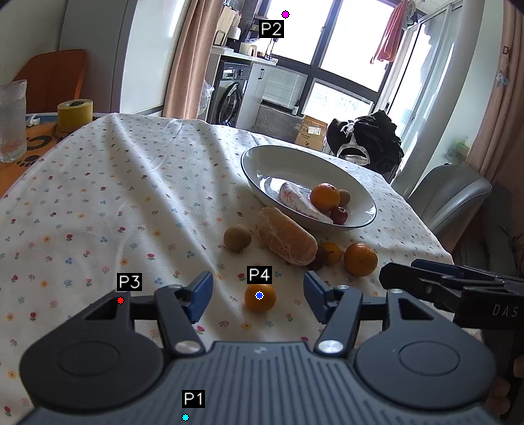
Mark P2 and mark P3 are 3.178 m apart.
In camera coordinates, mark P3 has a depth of 0.080 m.
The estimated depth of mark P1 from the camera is 0.035 m.
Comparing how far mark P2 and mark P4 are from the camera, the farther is mark P2.
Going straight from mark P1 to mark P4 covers 0.151 m.
